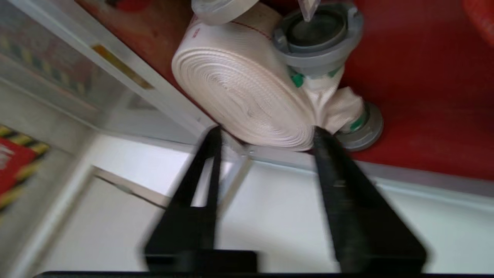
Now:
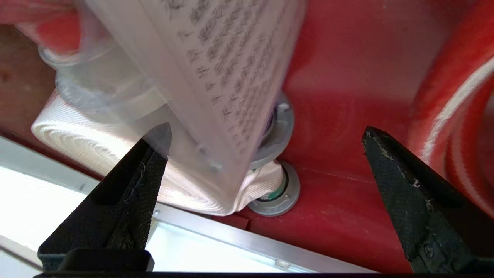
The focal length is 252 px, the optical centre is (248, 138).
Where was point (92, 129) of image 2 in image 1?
[210, 47]
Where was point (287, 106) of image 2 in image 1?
[356, 10]
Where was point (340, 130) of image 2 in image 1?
[416, 42]
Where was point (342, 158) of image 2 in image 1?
[426, 81]
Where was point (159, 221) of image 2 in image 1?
[254, 159]
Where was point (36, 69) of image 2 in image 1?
[171, 30]
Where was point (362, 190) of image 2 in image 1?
[456, 117]
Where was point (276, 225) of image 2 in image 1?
[360, 159]
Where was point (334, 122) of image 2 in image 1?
[408, 34]
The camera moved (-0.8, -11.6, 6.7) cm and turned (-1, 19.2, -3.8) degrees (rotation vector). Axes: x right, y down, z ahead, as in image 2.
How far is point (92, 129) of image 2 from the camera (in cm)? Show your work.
Match in image 1: (210, 47)
Lens distortion: small
Corrected for the turn = (210, 47) rotated by (1, -19.2, 3.8) degrees = (122, 26)
Shift in y = 26 − 129 = -103 px
Pixels from centre = 26 − 138 = -112 px
Depth = (focal length × move down − pixels from centre × move ahead) / shift = (252 × (-11.6) − (-112) × 6.7) / (-103) = (-2923.2 − (-750.4)) / (-103) = -2172.8 / (-103) = 21.1 cm
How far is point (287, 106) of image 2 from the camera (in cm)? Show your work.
Match in image 1: (356, 10)
Lens distortion: small
Corrected for the turn = (356, 10) rotated by (1, -19.2, 3.8) degrees = (274, 20)
Shift in y = 20 − 106 = -86 px
Pixels from centre = 20 − 138 = -118 px
Depth = (focal length × move down − pixels from centre × move ahead) / shift = (252 × (-11.6) − (-118) × 6.7) / (-86) = (-2923.2 − (-790.6)) / (-86) = -2132.6 / (-86) = 24.8 cm
